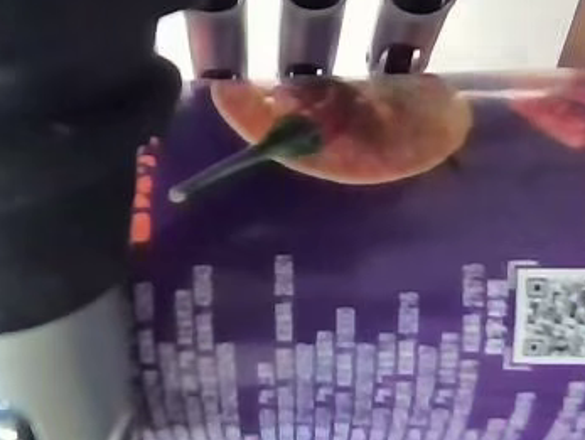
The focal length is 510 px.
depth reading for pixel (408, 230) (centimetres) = 8.2
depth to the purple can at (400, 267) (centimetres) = 8.2
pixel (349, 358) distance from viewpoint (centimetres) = 8.4
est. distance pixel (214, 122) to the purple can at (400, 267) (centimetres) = 3.8
